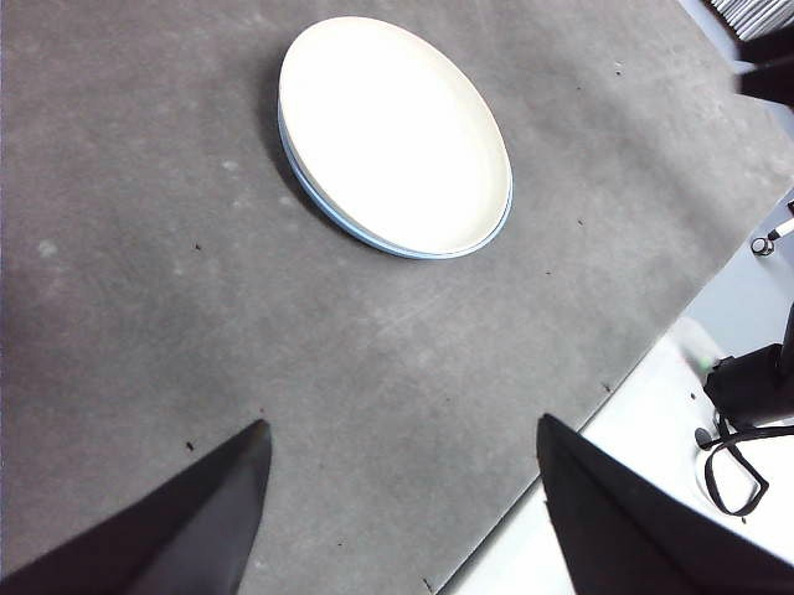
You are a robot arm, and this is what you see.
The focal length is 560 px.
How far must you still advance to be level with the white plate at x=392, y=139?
approximately 37.5 centimetres
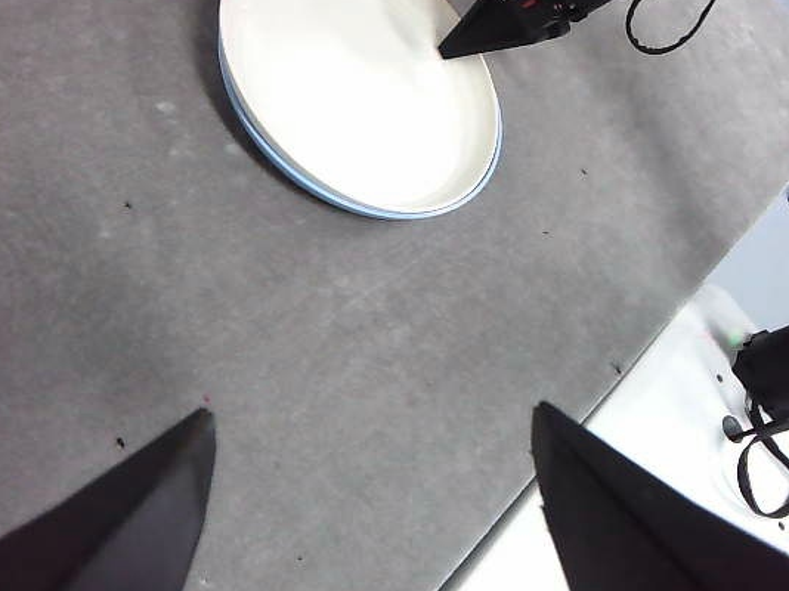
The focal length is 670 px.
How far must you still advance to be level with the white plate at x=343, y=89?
approximately 35.7 centimetres
